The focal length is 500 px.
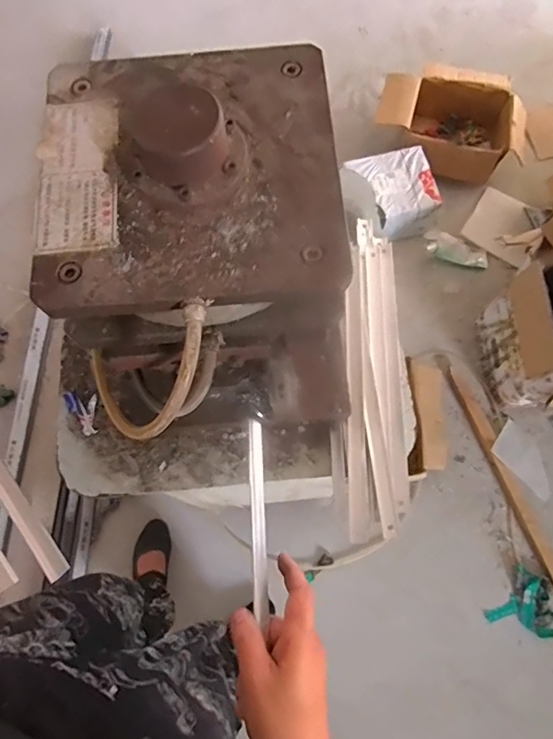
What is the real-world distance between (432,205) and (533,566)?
104.3 cm

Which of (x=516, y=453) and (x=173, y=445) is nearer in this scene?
(x=173, y=445)

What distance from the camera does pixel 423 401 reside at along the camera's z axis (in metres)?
1.345

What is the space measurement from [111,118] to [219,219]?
0.132m

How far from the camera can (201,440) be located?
0.588 meters

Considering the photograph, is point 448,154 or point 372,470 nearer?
point 372,470

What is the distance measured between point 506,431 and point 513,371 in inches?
7.68

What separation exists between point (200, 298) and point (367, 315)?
31.3cm

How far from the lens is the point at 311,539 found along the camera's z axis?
4.409 feet

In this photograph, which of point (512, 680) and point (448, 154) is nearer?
point (512, 680)

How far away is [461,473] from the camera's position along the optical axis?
1.427m

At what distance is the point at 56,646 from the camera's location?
56.0 centimetres

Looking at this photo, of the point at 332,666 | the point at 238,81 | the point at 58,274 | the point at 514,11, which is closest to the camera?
the point at 58,274

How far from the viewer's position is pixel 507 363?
1397 mm

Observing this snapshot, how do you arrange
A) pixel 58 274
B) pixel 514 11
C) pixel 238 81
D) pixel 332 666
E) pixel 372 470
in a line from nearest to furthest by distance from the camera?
pixel 58 274
pixel 238 81
pixel 372 470
pixel 332 666
pixel 514 11

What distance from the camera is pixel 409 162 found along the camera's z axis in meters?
1.551

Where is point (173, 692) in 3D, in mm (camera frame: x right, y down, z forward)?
(-111, 349, 541)

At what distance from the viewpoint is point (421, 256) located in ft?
5.272

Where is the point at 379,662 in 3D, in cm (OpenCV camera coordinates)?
(28.6, 81.3, 139.4)

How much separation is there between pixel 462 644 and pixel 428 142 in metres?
1.511

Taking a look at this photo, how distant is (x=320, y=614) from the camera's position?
146.8 cm

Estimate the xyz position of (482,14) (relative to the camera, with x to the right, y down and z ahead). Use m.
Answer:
(0.793, -1.367, 1.963)

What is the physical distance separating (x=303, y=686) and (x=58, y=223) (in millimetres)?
376
